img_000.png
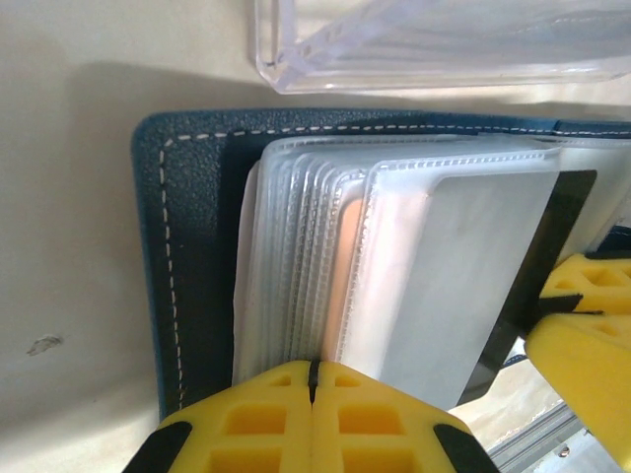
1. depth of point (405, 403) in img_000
7.0 cm
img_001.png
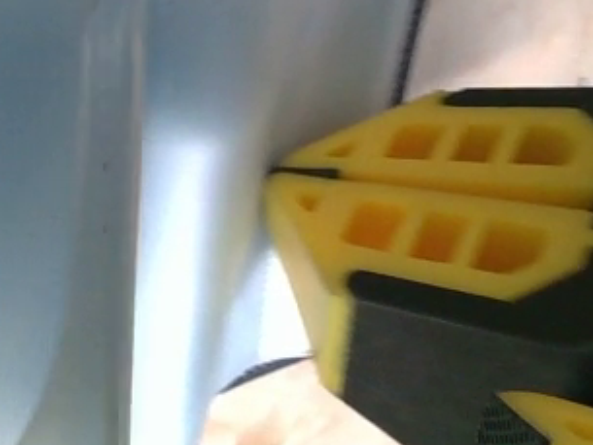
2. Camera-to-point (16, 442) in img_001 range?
13.8 cm
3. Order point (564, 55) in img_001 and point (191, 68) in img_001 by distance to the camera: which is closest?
point (191, 68) in img_001
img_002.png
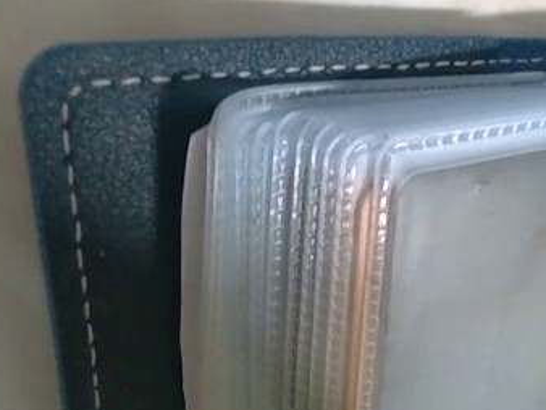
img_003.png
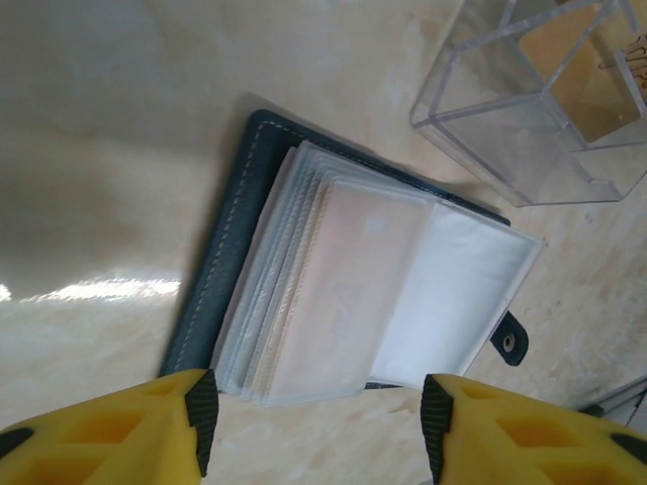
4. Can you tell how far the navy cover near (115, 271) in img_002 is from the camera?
7.4 cm
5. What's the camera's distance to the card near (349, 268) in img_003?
15.2 cm
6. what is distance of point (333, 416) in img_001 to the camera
22.8 cm
